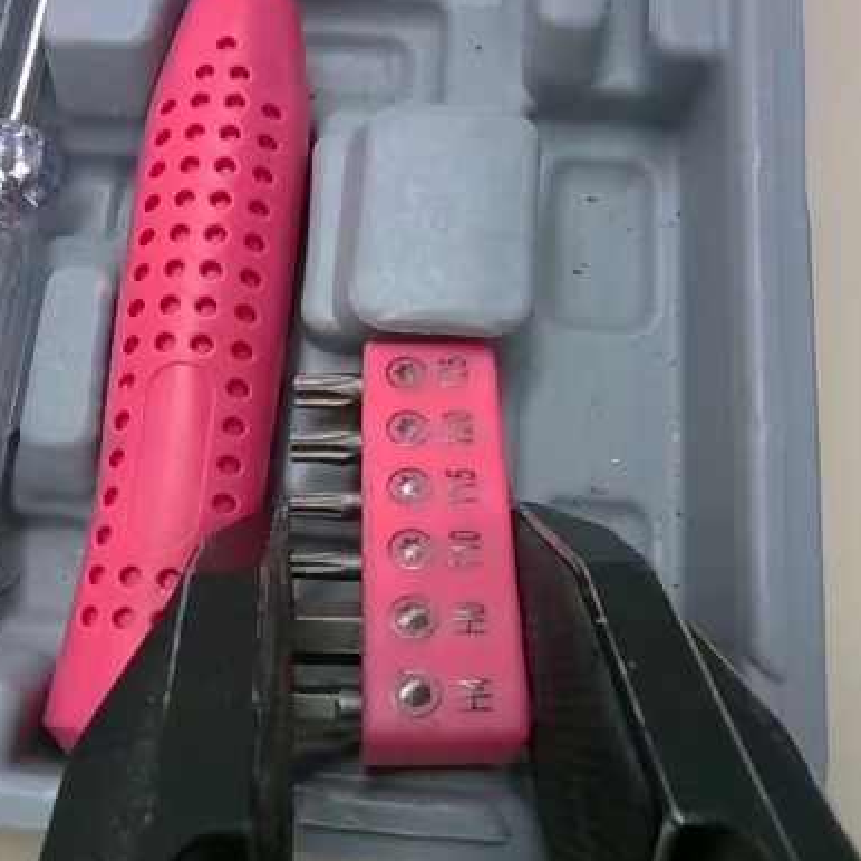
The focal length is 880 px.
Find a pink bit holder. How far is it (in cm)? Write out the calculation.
Location: (447, 502)
Edge pixels: (444, 340), (444, 766)
Size in the image = 766 − 340 = 426 px
Physical size ≈ 4.7 cm
Depth = focal length × physical size / size in the image = 880 × 4.7 / 426 = 9.7 cm
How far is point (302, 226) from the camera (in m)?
0.112
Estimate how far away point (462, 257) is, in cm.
10.1
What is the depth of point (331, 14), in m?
0.119
